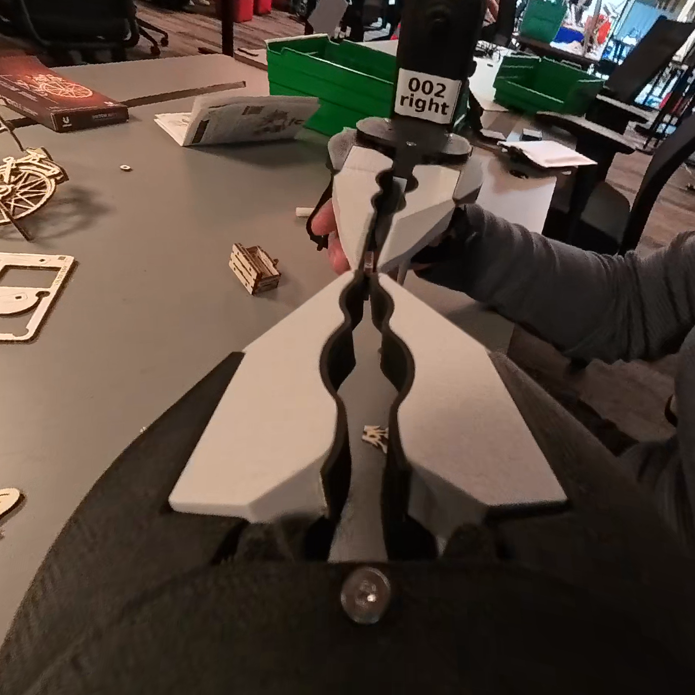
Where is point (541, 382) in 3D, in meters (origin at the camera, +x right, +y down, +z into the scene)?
(0.643, 0.108, 1.329)

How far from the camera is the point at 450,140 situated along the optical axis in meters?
0.246

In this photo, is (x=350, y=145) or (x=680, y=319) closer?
(x=350, y=145)

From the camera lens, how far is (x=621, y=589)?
2.17 inches

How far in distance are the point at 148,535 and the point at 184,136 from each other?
566 millimetres

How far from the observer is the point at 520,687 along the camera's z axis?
45 millimetres

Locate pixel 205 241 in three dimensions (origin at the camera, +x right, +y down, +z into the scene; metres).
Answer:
(-0.129, -0.099, 0.376)

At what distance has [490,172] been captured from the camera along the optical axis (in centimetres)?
64.7

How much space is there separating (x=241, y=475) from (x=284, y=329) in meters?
0.042

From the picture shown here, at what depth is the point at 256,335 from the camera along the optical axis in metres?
0.308

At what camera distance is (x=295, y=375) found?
0.091m

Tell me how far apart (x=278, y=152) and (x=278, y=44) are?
201 mm

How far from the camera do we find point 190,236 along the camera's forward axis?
0.377 metres

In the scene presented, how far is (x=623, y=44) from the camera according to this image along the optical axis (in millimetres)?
3696

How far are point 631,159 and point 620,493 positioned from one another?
4461 millimetres

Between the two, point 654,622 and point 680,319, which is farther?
point 680,319

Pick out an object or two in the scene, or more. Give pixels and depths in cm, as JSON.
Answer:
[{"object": "small wooden crate", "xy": [254, 274], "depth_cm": 31.9}, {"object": "wooden bicycle model", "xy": [5, 190], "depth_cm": 33.3}, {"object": "grey table", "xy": [148, 358], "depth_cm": 27.6}]
